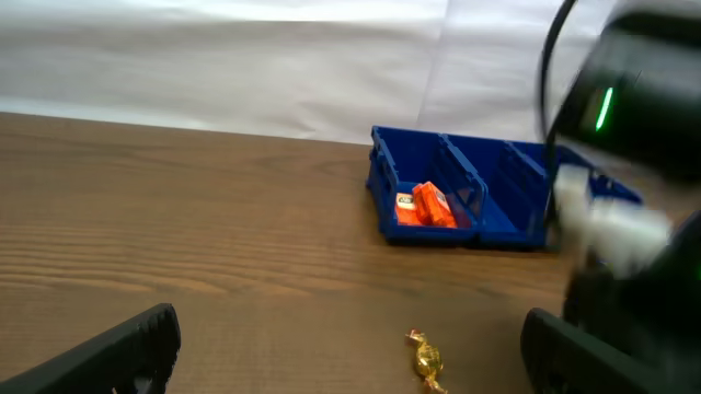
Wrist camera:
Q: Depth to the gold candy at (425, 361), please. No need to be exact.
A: 27 centimeters
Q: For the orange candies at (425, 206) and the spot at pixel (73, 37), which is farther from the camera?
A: The spot at pixel (73, 37)
